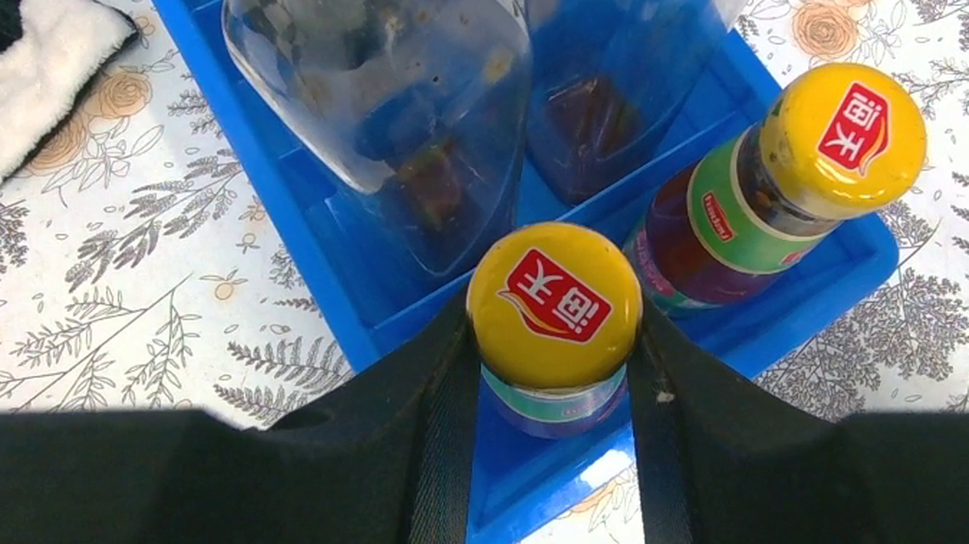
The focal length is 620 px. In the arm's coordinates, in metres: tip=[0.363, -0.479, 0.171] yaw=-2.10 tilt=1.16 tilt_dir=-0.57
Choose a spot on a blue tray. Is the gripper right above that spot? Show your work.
Blue tray: at (536, 475)
Spot straight below the gripper: (558, 298)
Error right in the picture ≈ -0.001 m
Error up in the picture ≈ -0.050 m
Picture right, in the arm's axes = (cos(yaw), sin(yaw)) = (cos(-2.10), sin(-2.10)) = (-0.505, -0.863)
Picture up, in the arm's axes = (-sin(yaw), cos(yaw)) = (0.863, -0.505)
Move = error right * picture right + error up * picture up = -0.001 * (-0.505, -0.863) + (-0.050) * (0.863, -0.505) = (-0.043, 0.026) m
Target = tip + move = (0.363, -0.479) + (-0.043, 0.026) = (0.320, -0.453) m
Length of the move = sqrt((-0.043)^2 + 0.026^2) = 0.050 m
Lined up (within 0.02 m)? 0.050 >= 0.02, so no
